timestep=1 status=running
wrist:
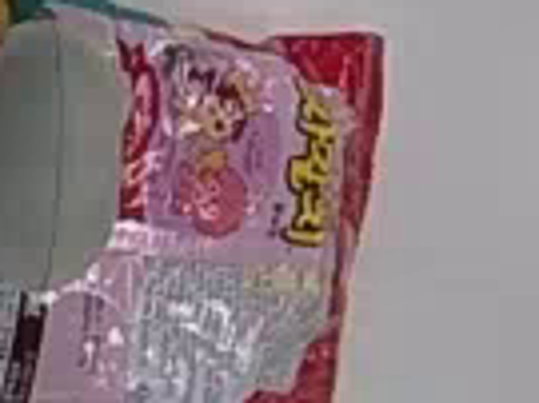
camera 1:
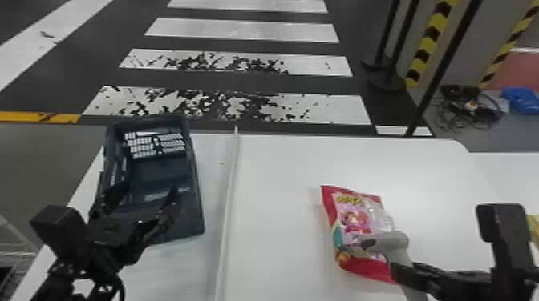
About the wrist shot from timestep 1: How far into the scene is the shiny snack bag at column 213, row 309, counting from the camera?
0.336 m.
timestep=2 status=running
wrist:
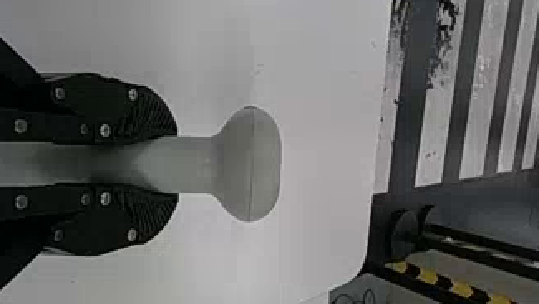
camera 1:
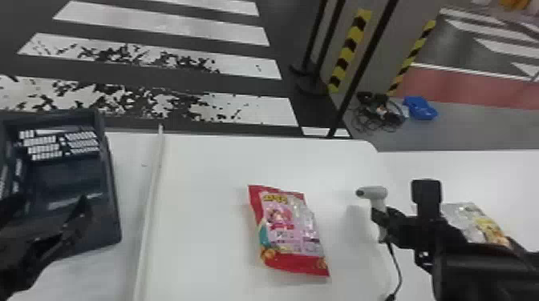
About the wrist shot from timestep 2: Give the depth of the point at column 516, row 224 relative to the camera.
4.154 m.
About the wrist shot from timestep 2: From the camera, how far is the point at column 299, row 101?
0.380 m.
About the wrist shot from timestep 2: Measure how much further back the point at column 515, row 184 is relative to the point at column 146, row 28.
3.579 m.
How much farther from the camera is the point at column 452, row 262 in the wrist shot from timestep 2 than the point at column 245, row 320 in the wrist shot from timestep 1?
1.836 m.
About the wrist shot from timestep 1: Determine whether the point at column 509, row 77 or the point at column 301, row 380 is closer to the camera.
The point at column 301, row 380.
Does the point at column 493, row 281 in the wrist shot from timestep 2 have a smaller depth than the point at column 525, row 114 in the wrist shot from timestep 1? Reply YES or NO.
NO.
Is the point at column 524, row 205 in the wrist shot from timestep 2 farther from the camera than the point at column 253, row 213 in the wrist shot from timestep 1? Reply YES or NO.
YES.
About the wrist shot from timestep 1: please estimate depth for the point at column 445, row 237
0.490 m.
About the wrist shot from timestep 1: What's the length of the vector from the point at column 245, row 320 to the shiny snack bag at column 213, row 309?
0.017 m.
